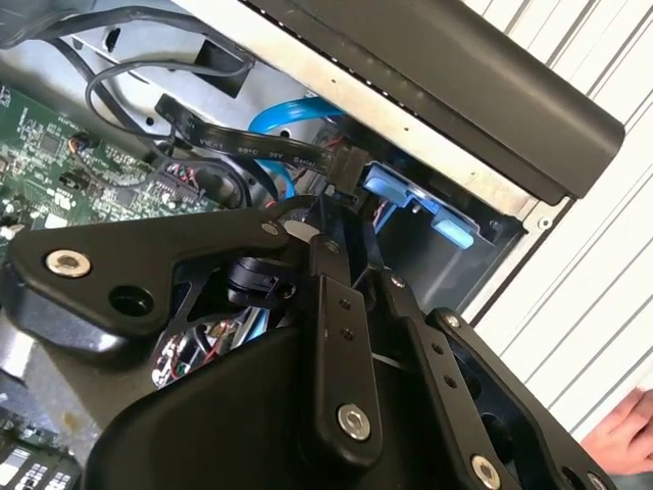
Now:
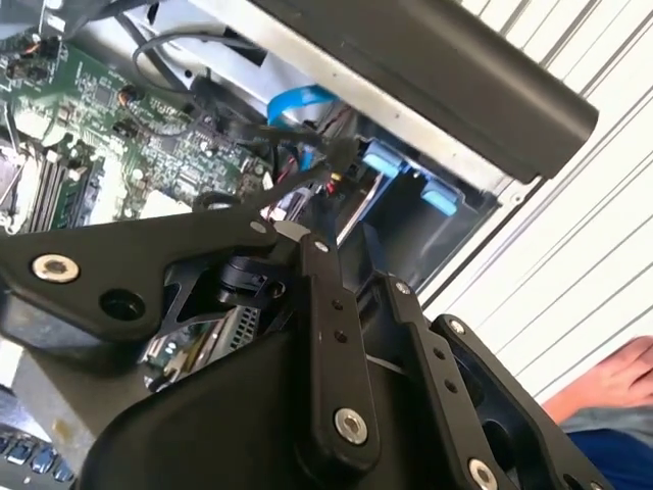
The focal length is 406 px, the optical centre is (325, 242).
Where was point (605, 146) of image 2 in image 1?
hidden
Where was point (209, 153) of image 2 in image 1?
[172, 205]
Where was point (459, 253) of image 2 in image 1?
[480, 292]
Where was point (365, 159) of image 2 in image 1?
[367, 185]
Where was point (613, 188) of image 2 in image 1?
[596, 230]
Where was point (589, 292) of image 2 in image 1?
[584, 342]
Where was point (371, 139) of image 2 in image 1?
[372, 163]
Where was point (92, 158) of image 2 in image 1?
[32, 215]
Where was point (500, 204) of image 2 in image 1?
[526, 231]
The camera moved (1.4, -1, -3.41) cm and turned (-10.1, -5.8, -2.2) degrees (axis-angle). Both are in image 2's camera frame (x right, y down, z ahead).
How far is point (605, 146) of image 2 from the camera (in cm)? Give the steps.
In image 1: hidden, so can't triangulate
Estimated depth ≈ 30.4 cm
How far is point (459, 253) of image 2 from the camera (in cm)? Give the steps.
In image 1: (480, 292)
Lens distortion: small
With the camera's turn undone = (480, 292) rotated by (10.1, 5.8, 2.2) degrees = (527, 228)
Disparity in x = 527 - 459 = 68 px
Pixels from centre = 527 - 325 = 202 px
Depth = (focal length × move right - pixels from centre × move ahead) / disparity = (406 × 1.4 - 202 × (-3.41)) / 68 = (568.4 - (-688.82)) / 68 = 1257.22 / 68 = 18.5 cm
